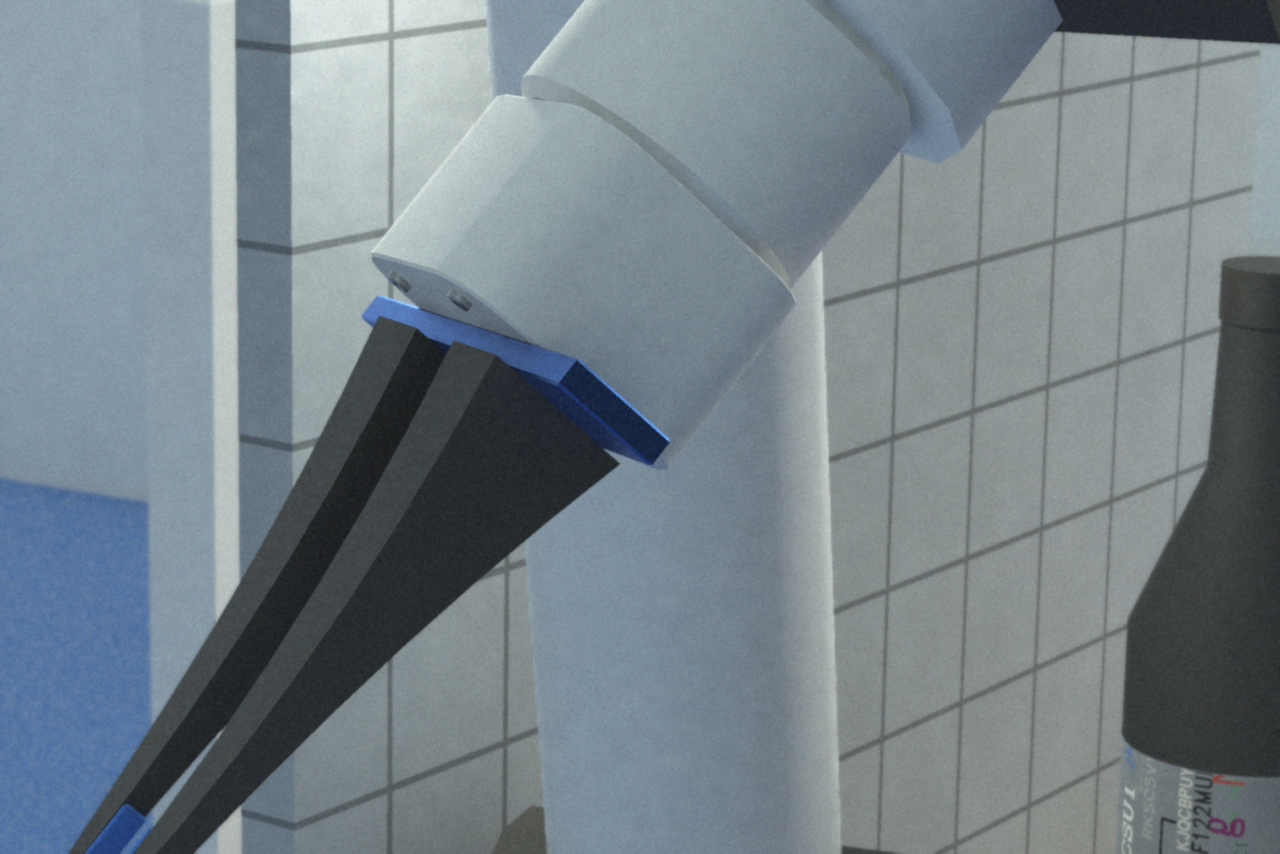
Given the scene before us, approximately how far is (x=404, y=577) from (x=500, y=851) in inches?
15.95

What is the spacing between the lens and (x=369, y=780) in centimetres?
104.0

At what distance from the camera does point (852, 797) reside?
1.268 metres

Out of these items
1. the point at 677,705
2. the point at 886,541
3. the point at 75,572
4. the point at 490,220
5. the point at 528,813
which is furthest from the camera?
the point at 75,572

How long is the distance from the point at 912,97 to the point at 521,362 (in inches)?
3.71

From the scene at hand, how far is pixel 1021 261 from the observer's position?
1311mm

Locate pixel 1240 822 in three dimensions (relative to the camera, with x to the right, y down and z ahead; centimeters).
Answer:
(18.3, 12.0, 109.2)

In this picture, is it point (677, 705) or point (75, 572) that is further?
point (75, 572)

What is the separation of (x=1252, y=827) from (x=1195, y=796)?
19 mm

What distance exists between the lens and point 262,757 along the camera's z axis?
2.106ft

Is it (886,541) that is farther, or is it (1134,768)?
(886,541)

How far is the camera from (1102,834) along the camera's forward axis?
1.435 meters

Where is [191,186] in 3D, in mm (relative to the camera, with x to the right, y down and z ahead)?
(-284, -152, 2271)

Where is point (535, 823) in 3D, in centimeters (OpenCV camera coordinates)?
(-3.1, 11.6, 104.9)

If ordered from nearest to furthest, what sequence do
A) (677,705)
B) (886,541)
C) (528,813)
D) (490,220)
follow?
1. (490,220)
2. (677,705)
3. (528,813)
4. (886,541)

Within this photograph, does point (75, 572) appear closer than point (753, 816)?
No

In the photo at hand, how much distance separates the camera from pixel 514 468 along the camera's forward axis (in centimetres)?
64.5

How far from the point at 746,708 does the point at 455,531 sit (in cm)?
32.9

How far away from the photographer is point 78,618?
492.4 centimetres

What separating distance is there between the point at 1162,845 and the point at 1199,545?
0.308ft

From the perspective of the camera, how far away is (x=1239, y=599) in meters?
1.085

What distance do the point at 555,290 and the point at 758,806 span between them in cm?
35.9

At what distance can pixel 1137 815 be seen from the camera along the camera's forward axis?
1114mm
